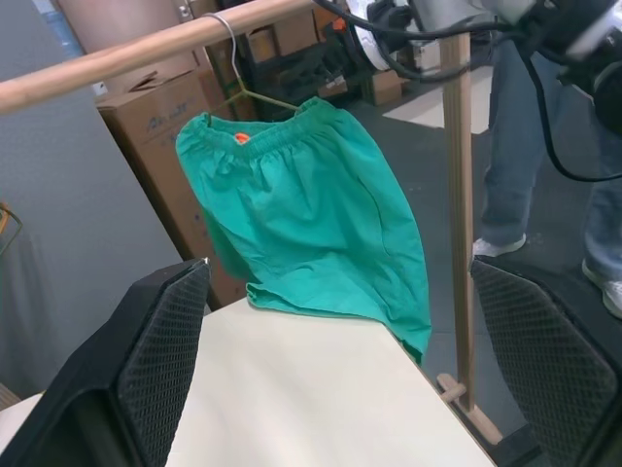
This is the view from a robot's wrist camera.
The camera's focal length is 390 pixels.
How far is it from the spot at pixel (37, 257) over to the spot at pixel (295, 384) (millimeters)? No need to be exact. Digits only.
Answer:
486
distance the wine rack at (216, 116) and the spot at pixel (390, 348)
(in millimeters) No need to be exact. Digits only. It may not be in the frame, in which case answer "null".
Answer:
null
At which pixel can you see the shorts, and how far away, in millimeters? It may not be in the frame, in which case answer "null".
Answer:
(311, 213), 498 mm
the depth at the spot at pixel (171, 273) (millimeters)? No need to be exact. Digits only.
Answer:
87
